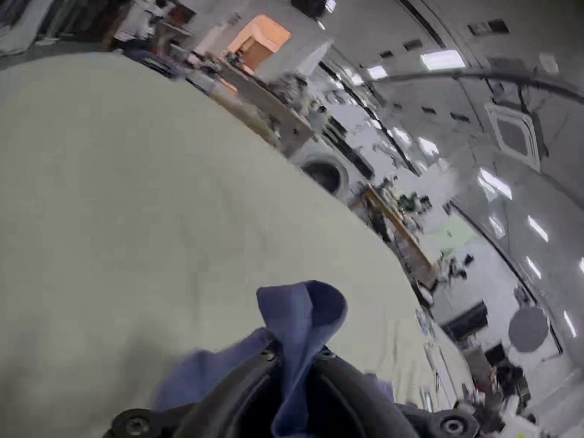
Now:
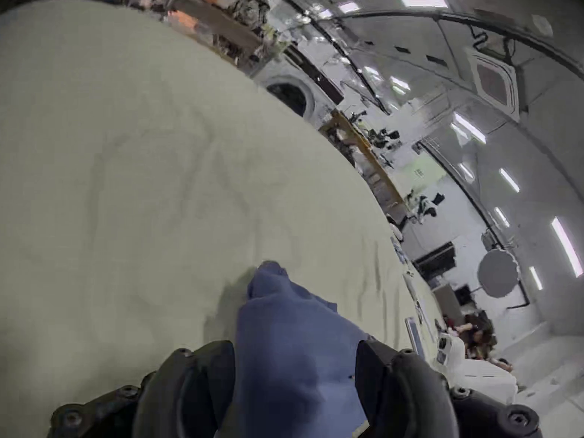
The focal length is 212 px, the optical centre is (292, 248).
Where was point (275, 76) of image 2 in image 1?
[312, 155]
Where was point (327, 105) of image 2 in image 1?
[359, 181]
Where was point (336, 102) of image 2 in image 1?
[367, 177]
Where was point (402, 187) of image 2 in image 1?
[431, 251]
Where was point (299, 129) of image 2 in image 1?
[333, 214]
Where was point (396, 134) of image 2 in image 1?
[426, 198]
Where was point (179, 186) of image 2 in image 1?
[247, 295]
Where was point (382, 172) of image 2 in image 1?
[409, 239]
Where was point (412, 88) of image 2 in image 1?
[439, 148]
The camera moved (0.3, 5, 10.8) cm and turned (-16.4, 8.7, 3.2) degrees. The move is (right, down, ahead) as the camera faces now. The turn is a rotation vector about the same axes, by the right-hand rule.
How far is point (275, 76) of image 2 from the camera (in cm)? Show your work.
Same point in image 1: (312, 155)
Lens distortion: too large to triangulate
Estimated depth ~ 109.9 cm
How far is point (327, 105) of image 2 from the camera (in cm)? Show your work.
Same point in image 1: (359, 181)
Lens distortion: too large to triangulate
Estimated depth ~ 132.2 cm
